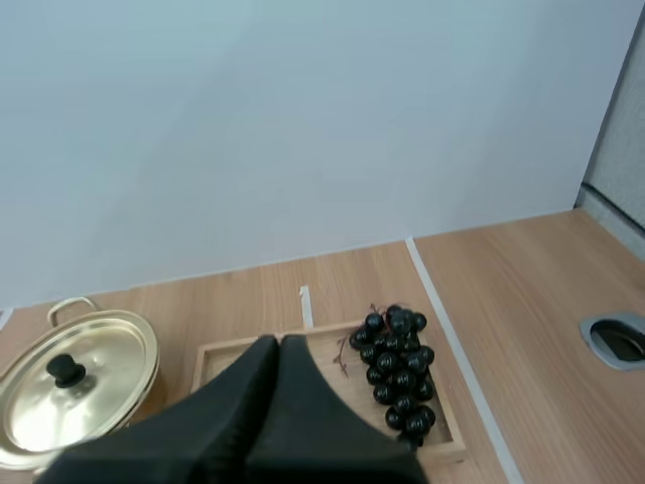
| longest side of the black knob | 32 millimetres |
